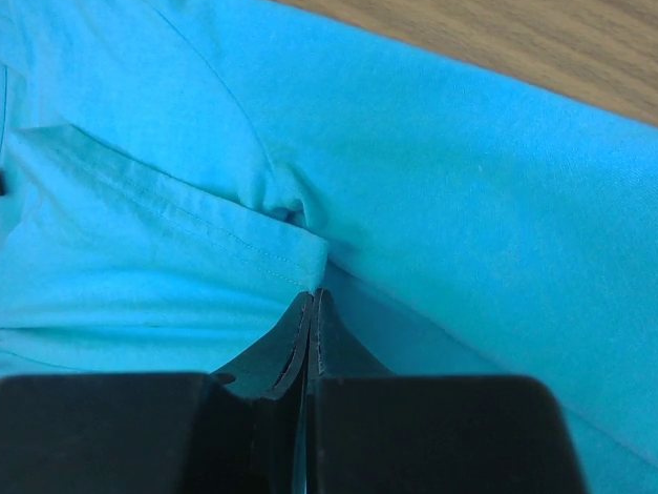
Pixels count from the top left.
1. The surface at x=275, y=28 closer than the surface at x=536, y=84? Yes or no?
no
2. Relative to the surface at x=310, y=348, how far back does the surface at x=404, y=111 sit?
~5.7cm
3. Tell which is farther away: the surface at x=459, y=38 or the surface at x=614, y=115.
the surface at x=459, y=38
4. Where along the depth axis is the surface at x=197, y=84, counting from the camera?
~18.4cm
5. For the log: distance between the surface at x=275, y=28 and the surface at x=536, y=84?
~10.3cm
